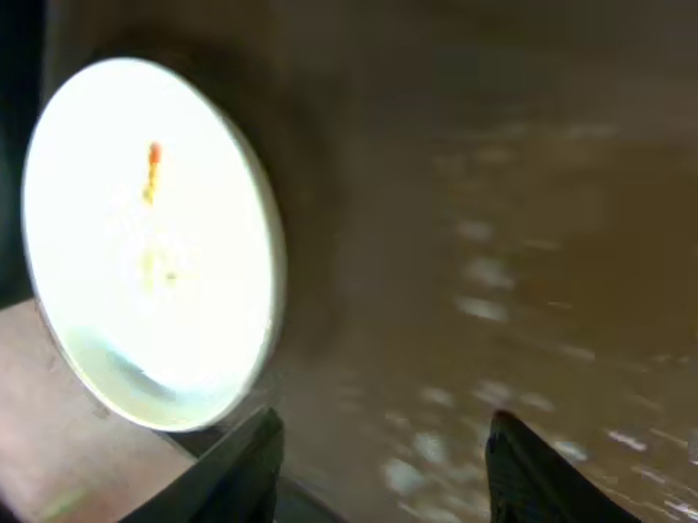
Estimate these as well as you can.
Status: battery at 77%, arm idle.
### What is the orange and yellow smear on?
The smear is on the round white dish.

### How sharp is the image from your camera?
Quite blurry

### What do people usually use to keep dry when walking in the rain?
An umbrella

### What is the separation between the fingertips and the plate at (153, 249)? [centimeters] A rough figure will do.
21 centimeters

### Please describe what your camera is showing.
A white plate with a small orange and yellow mark sits on a brown, shiny surface, with two dark gripper fingers at the bottom edge.

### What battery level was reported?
77%

